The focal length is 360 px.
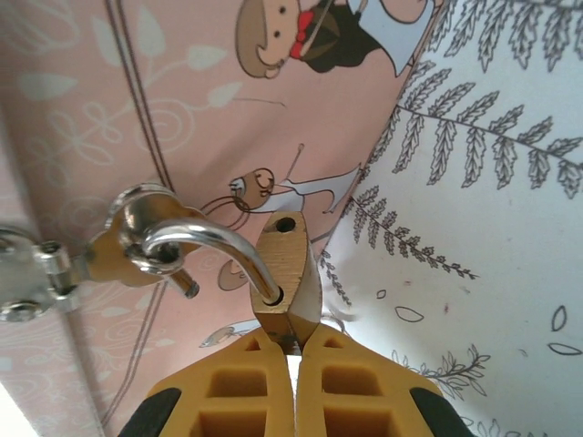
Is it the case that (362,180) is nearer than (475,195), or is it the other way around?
(475,195)

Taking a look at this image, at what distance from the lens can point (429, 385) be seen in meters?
0.065

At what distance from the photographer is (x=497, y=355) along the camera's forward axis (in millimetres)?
73

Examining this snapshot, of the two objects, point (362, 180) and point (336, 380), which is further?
point (362, 180)

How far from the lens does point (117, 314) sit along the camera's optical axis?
0.083 metres

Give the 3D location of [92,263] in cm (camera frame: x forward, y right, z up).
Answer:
(6.3, -3.5, -0.8)

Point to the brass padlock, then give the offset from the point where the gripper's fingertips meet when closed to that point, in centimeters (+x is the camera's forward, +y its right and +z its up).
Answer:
[287,272], offset (-1.2, -0.2, 2.2)

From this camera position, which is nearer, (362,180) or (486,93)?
(486,93)

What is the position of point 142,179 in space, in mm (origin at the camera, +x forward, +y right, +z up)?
(63, -27, 7)

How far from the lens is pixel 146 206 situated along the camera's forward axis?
0.062 m

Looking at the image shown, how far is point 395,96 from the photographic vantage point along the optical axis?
8.0 centimetres

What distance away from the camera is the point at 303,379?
6.7cm

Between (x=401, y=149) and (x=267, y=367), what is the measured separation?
56 millimetres

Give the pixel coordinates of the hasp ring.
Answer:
(138, 227)

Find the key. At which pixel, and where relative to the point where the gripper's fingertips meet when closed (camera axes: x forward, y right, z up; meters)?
(291, 346), offset (-0.013, -0.001, 0.005)

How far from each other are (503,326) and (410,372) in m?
0.021

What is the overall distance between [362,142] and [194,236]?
0.046 m

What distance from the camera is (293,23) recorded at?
5.9 cm

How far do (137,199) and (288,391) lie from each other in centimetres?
4.3

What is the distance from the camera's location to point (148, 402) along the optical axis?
60 mm
